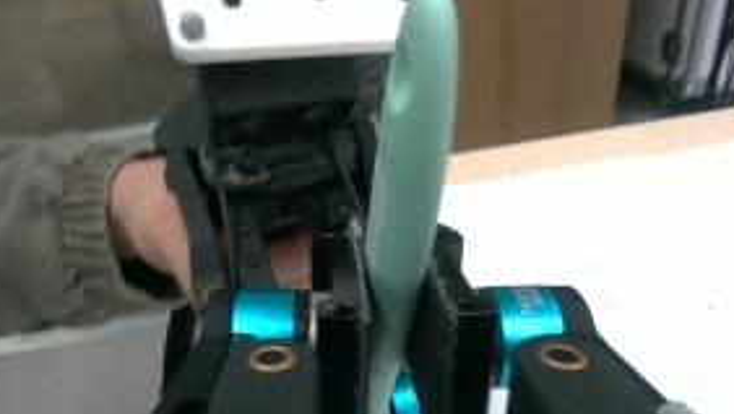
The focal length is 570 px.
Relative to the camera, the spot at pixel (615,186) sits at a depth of 47 cm.
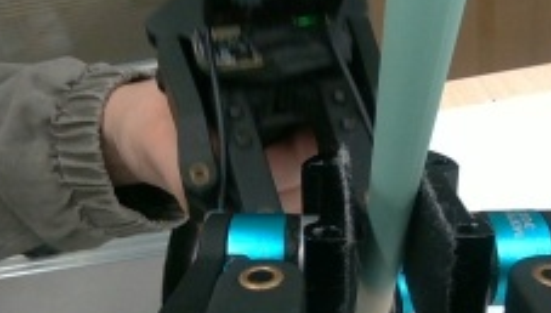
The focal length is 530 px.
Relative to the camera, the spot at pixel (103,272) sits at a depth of 142 cm.
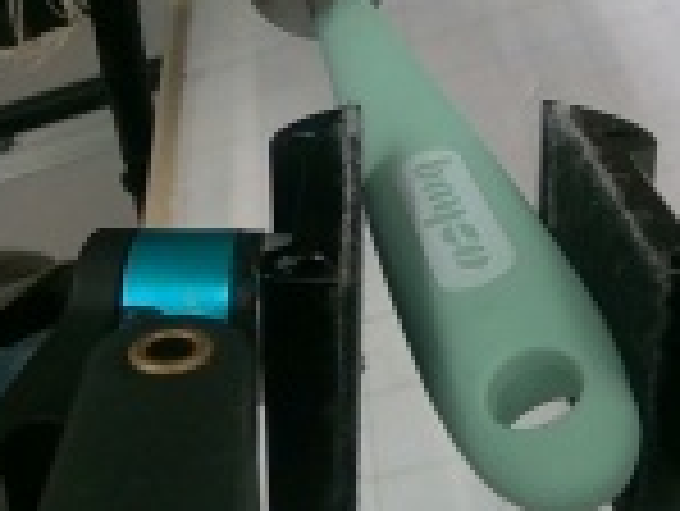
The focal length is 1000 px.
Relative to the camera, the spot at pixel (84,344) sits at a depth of 8 cm.
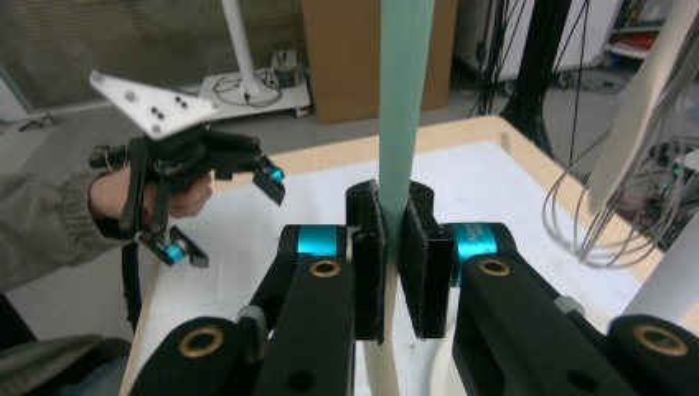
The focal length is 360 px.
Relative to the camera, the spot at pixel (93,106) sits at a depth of 236 cm.
